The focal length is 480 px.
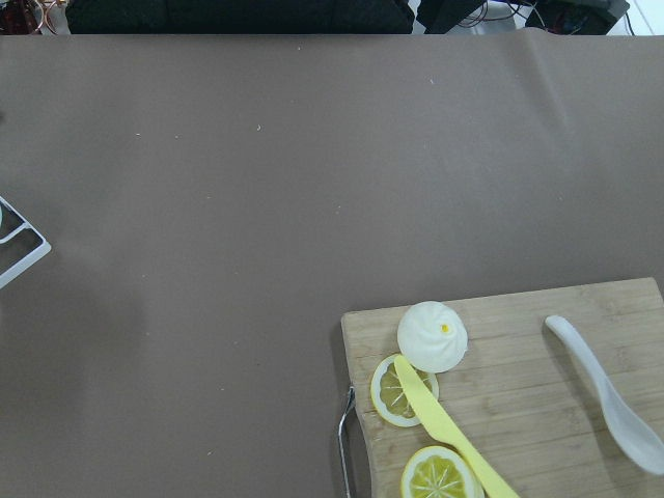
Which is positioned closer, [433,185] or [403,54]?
[433,185]

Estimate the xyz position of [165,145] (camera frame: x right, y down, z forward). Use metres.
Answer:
(-0.166, -0.105, 0.480)

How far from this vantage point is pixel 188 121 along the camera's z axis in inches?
19.50

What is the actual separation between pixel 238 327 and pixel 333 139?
0.740ft

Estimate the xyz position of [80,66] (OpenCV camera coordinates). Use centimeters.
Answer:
(-26.2, -19.2, 50.0)

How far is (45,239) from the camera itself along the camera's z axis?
0.419m

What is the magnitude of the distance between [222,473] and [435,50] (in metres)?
0.521

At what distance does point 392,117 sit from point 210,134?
201 mm

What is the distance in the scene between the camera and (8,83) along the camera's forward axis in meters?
0.479

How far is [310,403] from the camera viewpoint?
40.4cm

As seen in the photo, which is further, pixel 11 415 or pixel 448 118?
pixel 448 118

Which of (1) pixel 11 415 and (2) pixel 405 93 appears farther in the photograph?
(2) pixel 405 93

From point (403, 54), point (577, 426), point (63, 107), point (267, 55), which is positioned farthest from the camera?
point (403, 54)

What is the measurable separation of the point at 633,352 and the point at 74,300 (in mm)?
508

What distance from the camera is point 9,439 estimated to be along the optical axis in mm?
358

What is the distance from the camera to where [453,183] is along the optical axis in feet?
1.705

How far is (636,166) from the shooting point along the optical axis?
0.573 meters

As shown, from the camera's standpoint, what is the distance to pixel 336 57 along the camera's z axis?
0.565 metres

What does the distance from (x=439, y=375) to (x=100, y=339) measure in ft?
0.936

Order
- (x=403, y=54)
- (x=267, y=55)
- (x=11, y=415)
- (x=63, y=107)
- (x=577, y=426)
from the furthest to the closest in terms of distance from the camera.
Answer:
(x=403, y=54) → (x=267, y=55) → (x=63, y=107) → (x=577, y=426) → (x=11, y=415)

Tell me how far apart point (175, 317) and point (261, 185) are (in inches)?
6.05

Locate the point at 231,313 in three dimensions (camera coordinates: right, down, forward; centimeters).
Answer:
(-8.8, 5.4, 42.3)

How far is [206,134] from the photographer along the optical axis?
0.493 meters
